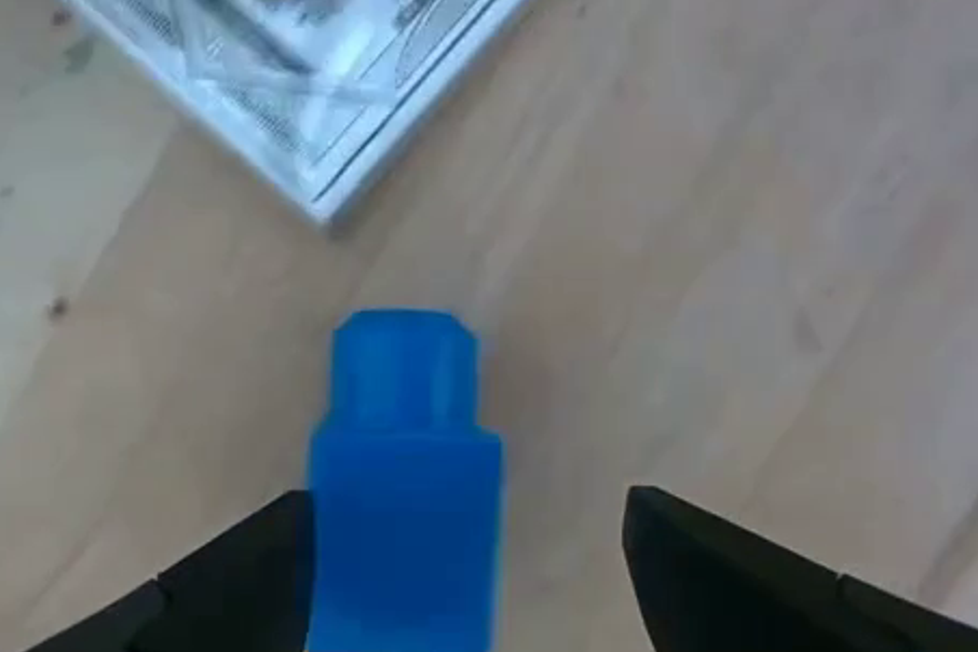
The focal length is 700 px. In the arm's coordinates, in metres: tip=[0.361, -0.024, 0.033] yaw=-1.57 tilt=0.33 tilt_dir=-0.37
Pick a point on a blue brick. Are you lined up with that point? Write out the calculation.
Blue brick: at (404, 501)
Where the gripper would land: (460, 505)
Error right in the picture ≈ -0.009 m
Error up in the picture ≈ 0.001 m
Picture right, in the arm's axes = (cos(yaw), sin(yaw)) = (cos(-1.57), sin(-1.57)) = (0.001, -1.000)
Picture up, in the arm's axes = (-sin(yaw), cos(yaw)) = (1.000, 0.001)
Move = error right × picture right + error up × picture up = -0.009 × (0.001, -1.000) + 0.001 × (1.000, 0.001) = (0.001, 0.009) m
Goal = tip + move = (0.361, -0.024) + (0.001, 0.009) = (0.362, -0.015) m
Distance to move = √(0.001² + 0.009²) = 0.009 m
Lined up (within 0.02 m)? 0.009 < 0.02, so yes
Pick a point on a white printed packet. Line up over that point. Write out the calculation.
White printed packet: at (309, 80)
Where the gripper would land: (460, 505)
Error right in the picture ≈ -0.024 m
Error up in the picture ≈ 0.072 m
Picture right, in the arm's axes = (cos(yaw), sin(yaw)) = (cos(-1.57), sin(-1.57)) = (0.001, -1.000)
Picture up, in the arm's axes = (-sin(yaw), cos(yaw)) = (1.000, 0.001)
Move = error right × picture right + error up × picture up = -0.024 × (0.001, -1.000) + 0.072 × (1.000, 0.001) = (0.072, 0.024) m
Goal = tip + move = (0.361, -0.024) + (0.072, 0.024) = (0.433, 0.000) m
Distance to move = √(0.072² + 0.024²) = 0.076 m
Lined up before moving (within 0.02 m)? 0.076 ≥ 0.02, so no
